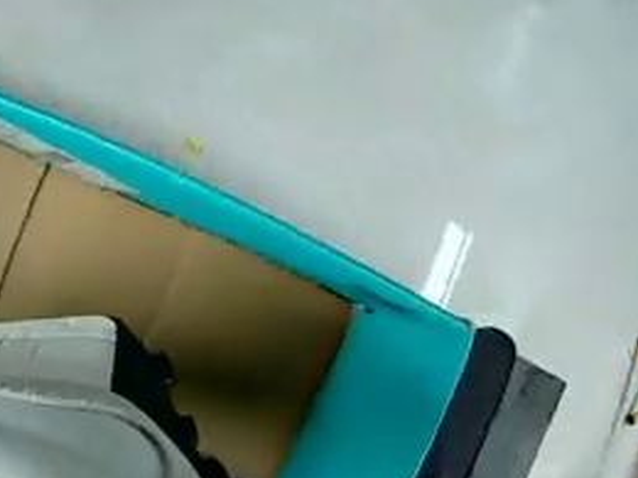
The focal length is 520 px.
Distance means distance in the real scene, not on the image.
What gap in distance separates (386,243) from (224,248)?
95.4 cm

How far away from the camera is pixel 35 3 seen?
990 mm

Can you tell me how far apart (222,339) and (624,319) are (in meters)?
1.800

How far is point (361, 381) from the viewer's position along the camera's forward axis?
34.4cm

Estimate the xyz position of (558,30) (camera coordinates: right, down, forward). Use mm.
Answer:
(879, -755, 1604)

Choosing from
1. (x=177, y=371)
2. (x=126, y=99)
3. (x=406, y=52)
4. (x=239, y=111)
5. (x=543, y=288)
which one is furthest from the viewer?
(x=543, y=288)

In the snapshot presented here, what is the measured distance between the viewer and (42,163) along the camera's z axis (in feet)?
1.057

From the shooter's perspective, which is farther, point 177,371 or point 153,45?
point 153,45

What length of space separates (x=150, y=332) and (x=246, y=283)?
79 millimetres

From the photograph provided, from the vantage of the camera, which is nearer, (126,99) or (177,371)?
(177,371)

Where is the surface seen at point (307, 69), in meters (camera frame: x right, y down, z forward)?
(-0.015, -0.419, 1.232)

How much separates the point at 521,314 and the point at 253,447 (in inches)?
50.15

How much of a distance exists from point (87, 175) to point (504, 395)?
1.393 ft

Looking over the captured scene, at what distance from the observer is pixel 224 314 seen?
36.8cm

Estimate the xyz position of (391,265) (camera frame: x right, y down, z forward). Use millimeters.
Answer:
(184, 65, 1297)

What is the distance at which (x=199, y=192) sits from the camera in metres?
0.219

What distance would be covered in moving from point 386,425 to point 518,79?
1.483 m

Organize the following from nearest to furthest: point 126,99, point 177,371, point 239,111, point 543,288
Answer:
1. point 177,371
2. point 126,99
3. point 239,111
4. point 543,288

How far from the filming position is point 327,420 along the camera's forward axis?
35.7 cm

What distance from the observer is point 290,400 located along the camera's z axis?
38.4 centimetres

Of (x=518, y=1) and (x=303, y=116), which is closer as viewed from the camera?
(x=303, y=116)

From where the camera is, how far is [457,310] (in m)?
1.371

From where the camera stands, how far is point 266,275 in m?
0.379
